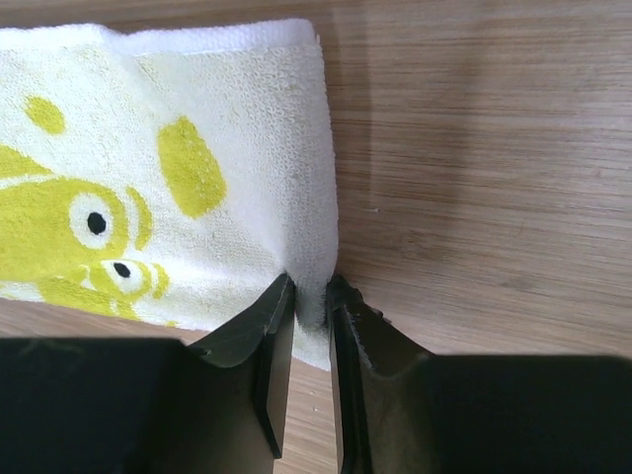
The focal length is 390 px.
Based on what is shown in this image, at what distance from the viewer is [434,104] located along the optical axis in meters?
0.106

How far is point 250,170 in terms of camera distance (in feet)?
0.426

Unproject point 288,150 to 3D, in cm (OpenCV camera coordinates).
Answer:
(-0.9, -2.7, 12.1)

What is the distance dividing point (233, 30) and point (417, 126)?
59mm

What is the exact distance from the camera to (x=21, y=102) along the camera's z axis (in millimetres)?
145

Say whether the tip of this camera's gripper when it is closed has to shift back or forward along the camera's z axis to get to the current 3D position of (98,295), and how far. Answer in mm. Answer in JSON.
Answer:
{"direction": "forward", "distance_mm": 42}

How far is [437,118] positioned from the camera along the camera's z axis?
0.353 ft

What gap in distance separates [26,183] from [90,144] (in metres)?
0.045

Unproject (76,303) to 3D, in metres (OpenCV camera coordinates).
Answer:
(-0.125, 0.035, 0.199)

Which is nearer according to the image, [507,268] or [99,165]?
[507,268]

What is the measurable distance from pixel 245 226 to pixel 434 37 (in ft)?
0.286

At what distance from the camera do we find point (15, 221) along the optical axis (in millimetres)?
174

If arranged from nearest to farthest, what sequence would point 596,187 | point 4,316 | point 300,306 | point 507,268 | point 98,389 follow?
point 98,389 < point 596,187 < point 507,268 < point 300,306 < point 4,316

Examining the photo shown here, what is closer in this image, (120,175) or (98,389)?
(98,389)

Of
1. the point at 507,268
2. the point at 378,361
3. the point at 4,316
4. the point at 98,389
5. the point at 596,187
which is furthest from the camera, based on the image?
the point at 4,316

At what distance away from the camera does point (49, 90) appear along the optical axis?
13.9 centimetres

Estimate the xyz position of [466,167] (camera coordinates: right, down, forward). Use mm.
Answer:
(43, -20, 111)

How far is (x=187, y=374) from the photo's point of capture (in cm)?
4.1

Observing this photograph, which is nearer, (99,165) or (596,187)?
(596,187)

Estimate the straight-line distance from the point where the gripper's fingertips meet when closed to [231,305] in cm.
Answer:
3.9

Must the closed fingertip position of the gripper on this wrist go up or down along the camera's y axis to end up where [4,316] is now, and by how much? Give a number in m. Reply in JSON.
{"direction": "down", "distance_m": 0.044}

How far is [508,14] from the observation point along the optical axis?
9.0 cm

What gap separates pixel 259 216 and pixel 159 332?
0.405 ft

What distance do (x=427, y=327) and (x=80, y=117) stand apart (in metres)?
0.150

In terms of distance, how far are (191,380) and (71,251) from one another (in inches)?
6.48

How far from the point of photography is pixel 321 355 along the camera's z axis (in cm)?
15.3

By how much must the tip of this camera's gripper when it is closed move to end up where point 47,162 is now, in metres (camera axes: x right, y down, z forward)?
(-0.108, -0.048, 0.008)
